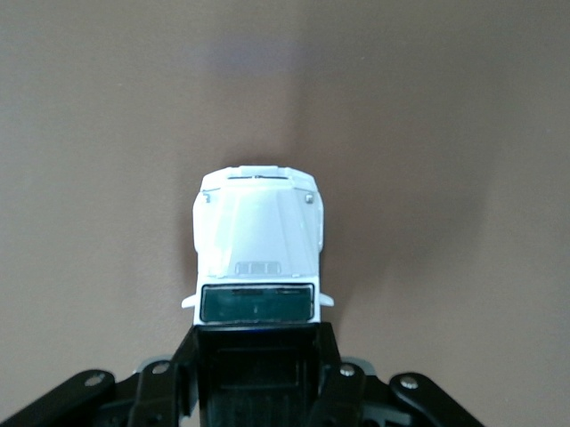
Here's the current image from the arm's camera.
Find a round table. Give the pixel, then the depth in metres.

I'd need a view that shows the round table, and this one doesn't.

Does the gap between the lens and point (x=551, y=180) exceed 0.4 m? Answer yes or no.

No

